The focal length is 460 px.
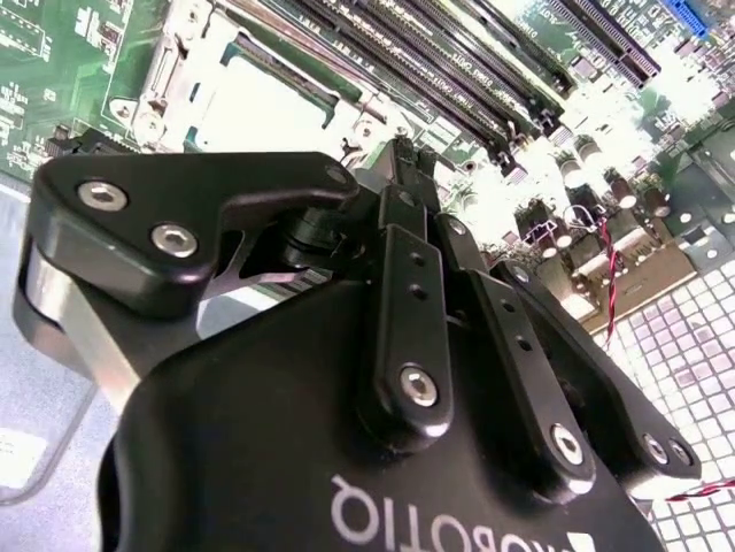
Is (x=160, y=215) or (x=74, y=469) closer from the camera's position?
(x=160, y=215)

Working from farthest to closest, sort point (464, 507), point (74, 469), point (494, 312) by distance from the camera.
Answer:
point (74, 469) → point (494, 312) → point (464, 507)

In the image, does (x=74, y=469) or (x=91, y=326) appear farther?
(x=74, y=469)

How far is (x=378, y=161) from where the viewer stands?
0.160 m

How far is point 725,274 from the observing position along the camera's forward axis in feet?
0.543

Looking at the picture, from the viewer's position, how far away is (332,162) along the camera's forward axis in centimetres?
12.4

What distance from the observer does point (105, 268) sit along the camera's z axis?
7.1 centimetres

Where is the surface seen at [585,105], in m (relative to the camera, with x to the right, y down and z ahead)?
(0.081, -0.062, 0.166)

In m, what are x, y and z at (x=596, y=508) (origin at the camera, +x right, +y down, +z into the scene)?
(0.040, 0.041, 0.079)

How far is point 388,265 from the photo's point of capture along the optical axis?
93mm

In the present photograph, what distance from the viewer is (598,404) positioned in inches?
4.00

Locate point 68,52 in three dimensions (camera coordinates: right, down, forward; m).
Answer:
(-0.107, -0.080, 0.163)

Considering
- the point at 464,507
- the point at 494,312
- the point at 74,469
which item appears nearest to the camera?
the point at 464,507

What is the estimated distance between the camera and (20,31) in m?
0.159

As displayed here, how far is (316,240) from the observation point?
117 mm

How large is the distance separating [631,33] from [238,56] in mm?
131

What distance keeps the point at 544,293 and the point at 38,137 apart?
20.6cm

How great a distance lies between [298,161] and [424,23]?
2.85 inches

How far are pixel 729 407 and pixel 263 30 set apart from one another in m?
0.202

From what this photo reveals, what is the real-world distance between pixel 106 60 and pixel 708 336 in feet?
0.792

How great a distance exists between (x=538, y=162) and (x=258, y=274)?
0.112m

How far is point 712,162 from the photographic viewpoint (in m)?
0.168

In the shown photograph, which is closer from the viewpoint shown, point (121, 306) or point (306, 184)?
point (121, 306)
